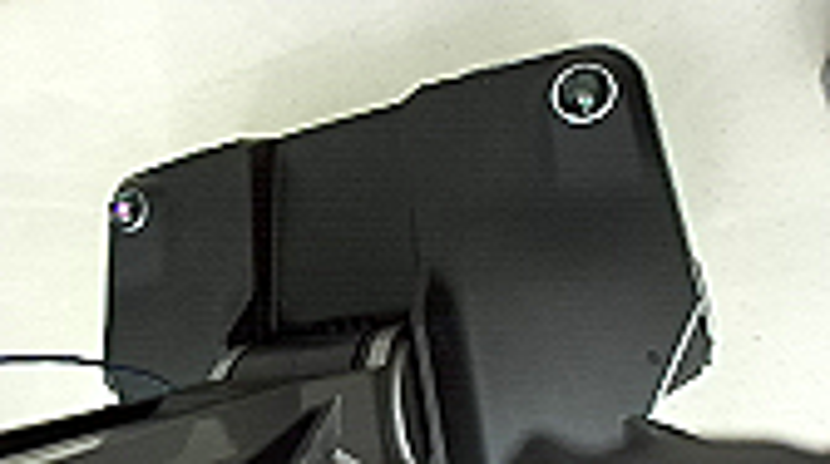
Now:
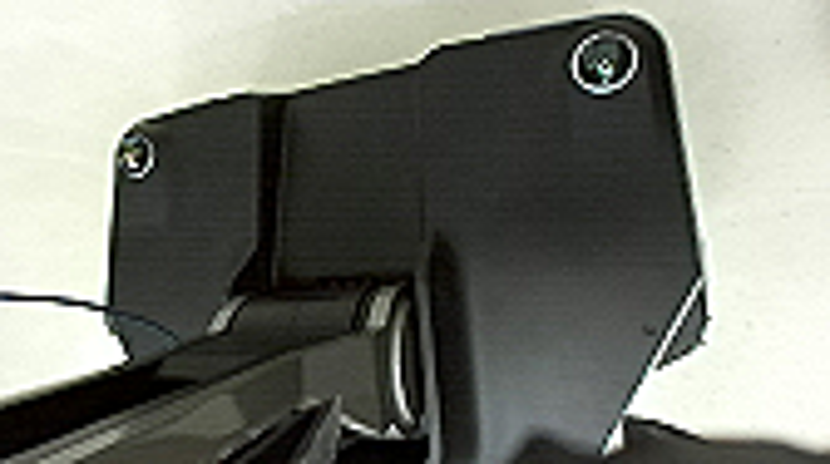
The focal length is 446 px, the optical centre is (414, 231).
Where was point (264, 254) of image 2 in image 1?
[262, 299]
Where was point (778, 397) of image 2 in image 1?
[792, 411]
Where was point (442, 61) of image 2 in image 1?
[425, 100]
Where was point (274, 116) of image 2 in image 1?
[264, 162]
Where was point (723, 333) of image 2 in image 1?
[732, 348]
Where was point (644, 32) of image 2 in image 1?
[619, 60]
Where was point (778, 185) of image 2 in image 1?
[769, 195]
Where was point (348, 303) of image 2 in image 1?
[347, 346]
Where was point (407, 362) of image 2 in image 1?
[409, 405]
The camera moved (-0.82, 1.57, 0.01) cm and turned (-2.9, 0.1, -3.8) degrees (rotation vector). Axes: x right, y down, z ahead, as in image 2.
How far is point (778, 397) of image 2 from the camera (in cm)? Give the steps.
In image 1: (792, 411)
Lens distortion: small
Without the rotation = (792, 411) rotated by (2.9, -0.1, 3.8) degrees = (771, 409)
Parallax in y = 409 - 397 = 12 px
Pixels from centre = 409 - 231 = 178 px
Depth = (focal length * move down - pixels from centre * move ahead) / parallax = (446 * 1.57 - 178 * 0.01) / 12 = (700.22 - 1.78) / 12 = 698.44 / 12 = 58.2 cm
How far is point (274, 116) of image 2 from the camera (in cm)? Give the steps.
In image 1: (264, 162)
Lens distortion: small
Without the rotation = (264, 162) rotated by (2.9, -0.1, 3.8) degrees = (267, 129)
Parallax in y = 129 - 116 = 13 px
Pixels from centre = 129 - 231 = -102 px
Depth = (focal length * move down - pixels from centre * move ahead) / parallax = (446 * 1.57 - (-102) * 0.01) / 13 = (700.22 - (-1.02)) / 13 = 701.24 / 13 = 53.9 cm
